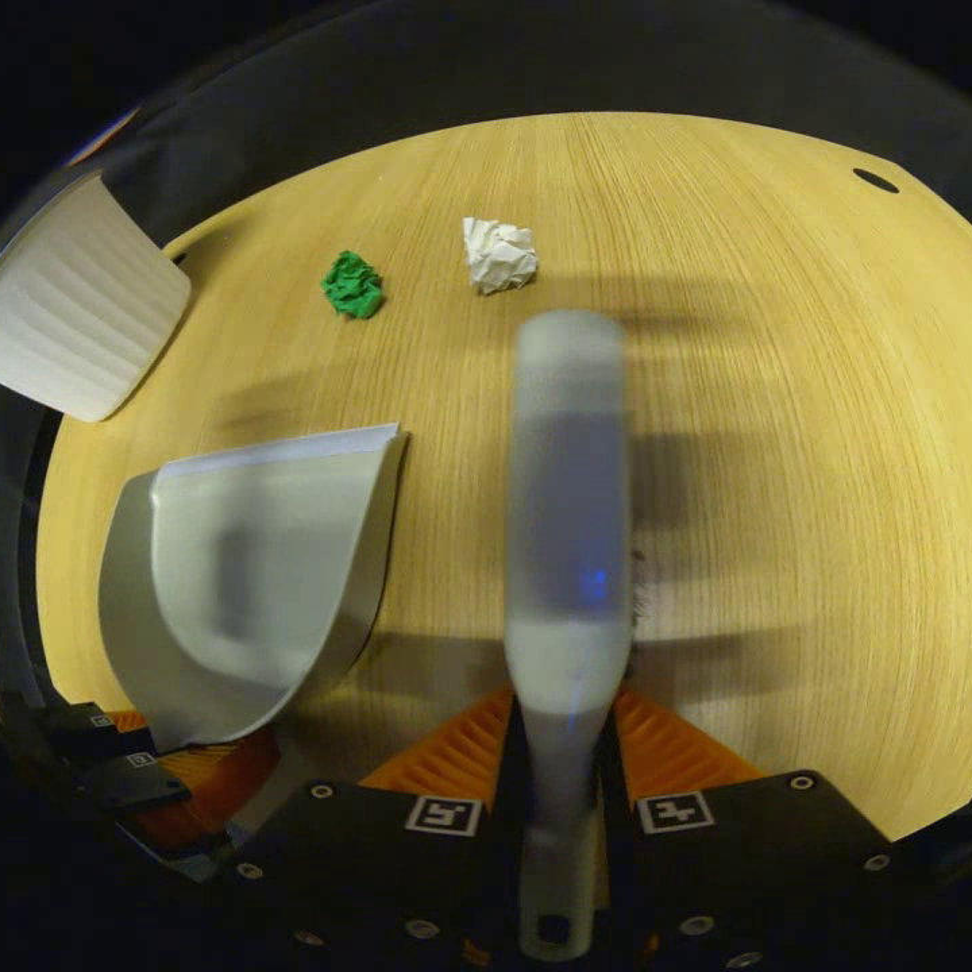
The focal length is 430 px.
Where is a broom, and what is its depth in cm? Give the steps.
Pixel: (567, 500)
Edges: (505, 635), (632, 635)
Apparent size = 632 - 505 = 127 px
Real size ≈ 3.5 cm
Distance from the camera = focal length · real size / apparent size = 430 · 3.5 / 127 = 11.9 cm
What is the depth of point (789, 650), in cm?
14.7
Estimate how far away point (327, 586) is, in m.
0.176
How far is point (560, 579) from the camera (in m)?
0.112
